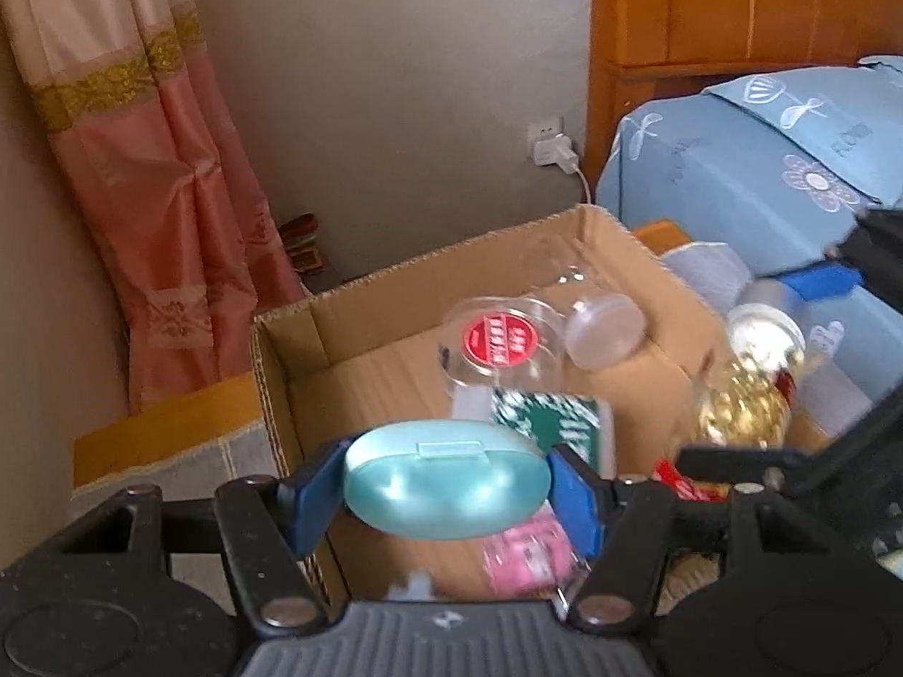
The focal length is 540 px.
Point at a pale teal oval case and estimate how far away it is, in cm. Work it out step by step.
Location: (447, 477)
Endpoints: (342, 480), (550, 480)
Size in the image = 550 - 342 = 208 px
True size ≈ 5.4 cm
Distance from the camera = focal length × true size / size in the image = 540 × 5.4 / 208 = 14.0 cm
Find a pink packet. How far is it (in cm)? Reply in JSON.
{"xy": [526, 553], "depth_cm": 23.8}
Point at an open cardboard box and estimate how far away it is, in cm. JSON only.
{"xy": [310, 326], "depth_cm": 33.5}
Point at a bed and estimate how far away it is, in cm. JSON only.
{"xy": [800, 182], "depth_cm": 72.6}
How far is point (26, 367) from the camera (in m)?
0.386
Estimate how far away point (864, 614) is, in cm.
4.6
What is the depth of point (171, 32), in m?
0.465
